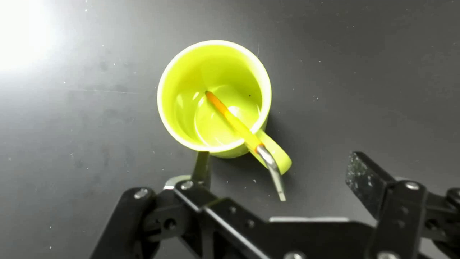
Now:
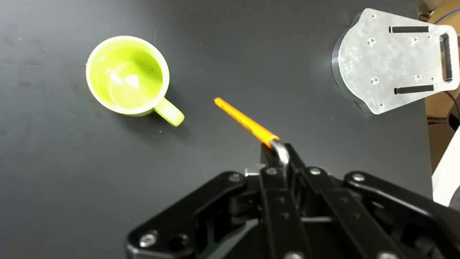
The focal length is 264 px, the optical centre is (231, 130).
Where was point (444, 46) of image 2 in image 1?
out of view
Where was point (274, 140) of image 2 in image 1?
moved
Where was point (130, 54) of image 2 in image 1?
[223, 72]
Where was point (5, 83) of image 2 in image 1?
[93, 111]
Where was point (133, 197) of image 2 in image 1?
out of view
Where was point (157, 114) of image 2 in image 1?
[252, 157]
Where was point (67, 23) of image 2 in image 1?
[161, 45]
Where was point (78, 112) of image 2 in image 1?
[159, 147]
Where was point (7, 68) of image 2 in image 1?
[97, 95]
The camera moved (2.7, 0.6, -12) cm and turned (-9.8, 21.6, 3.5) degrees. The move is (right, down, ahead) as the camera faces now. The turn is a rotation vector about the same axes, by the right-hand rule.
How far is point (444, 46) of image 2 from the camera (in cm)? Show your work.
Match in image 1: out of view, so can't triangulate
Estimated depth ≈ 52.8 cm
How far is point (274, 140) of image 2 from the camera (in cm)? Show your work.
Match in image 1: it moved, so can't triangulate
Estimated depth ≈ 16.9 cm
